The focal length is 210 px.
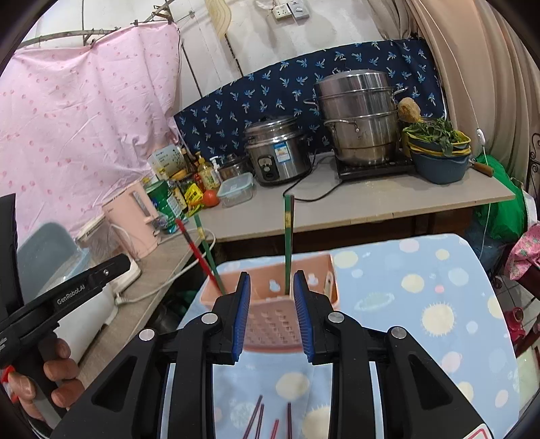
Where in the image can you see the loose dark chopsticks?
(260, 423)

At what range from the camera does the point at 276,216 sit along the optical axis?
0.637 meters

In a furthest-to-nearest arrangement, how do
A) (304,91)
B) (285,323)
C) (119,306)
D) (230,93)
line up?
(230,93), (304,91), (119,306), (285,323)

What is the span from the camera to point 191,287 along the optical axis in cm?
75.8

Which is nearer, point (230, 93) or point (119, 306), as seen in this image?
point (119, 306)

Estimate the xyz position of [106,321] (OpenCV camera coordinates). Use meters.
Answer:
(-0.435, 0.250, 0.379)

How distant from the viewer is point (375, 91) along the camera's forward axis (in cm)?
47.7

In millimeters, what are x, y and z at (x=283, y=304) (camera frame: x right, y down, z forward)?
(14, 90, 234)

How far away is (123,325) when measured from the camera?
373mm

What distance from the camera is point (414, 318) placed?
0.259m

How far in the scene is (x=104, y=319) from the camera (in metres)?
0.369

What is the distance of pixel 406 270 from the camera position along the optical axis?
0.346m

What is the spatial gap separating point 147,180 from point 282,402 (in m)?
1.039

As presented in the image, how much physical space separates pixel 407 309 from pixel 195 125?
1254 millimetres

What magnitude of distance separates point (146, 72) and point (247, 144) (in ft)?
2.431

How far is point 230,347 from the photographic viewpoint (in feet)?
0.217

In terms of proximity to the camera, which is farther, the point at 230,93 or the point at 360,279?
the point at 230,93

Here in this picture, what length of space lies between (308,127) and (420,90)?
604mm
